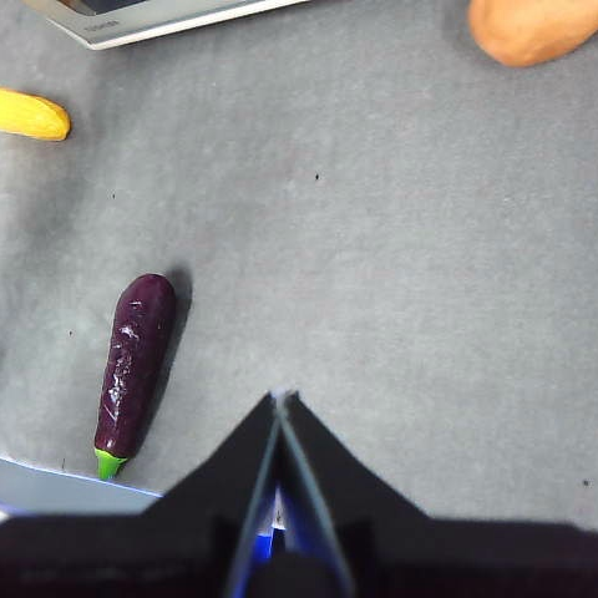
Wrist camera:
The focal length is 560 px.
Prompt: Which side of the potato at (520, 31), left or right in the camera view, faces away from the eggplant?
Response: right

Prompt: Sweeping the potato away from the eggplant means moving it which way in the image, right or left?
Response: right

